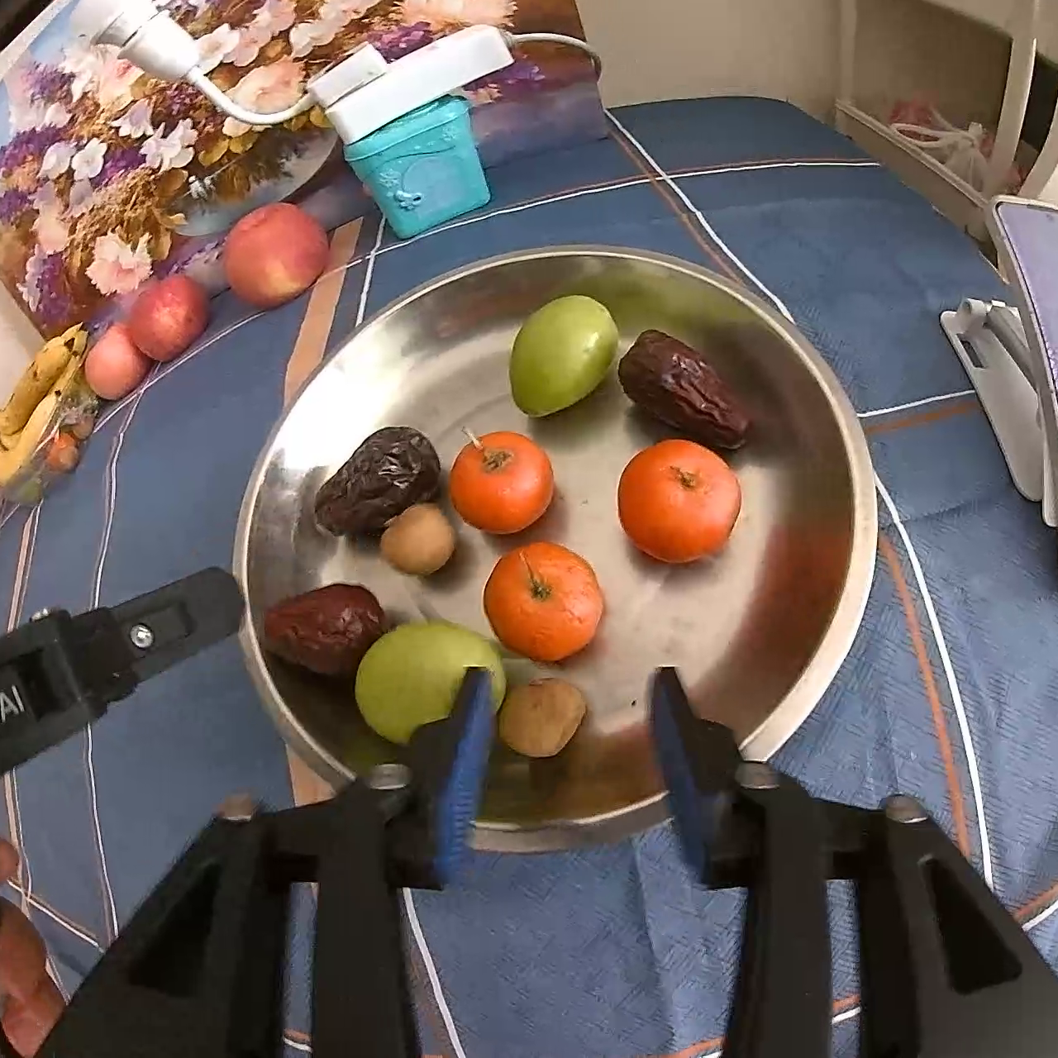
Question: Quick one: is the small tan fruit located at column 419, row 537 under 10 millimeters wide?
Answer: no

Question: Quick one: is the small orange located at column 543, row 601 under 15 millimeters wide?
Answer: no

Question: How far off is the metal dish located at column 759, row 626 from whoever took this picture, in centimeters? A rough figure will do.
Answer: 15 centimeters

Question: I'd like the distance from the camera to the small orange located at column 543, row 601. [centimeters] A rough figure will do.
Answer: 14 centimeters

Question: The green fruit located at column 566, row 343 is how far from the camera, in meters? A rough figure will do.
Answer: 0.17 meters

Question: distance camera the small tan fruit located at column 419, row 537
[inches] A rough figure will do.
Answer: 6 inches

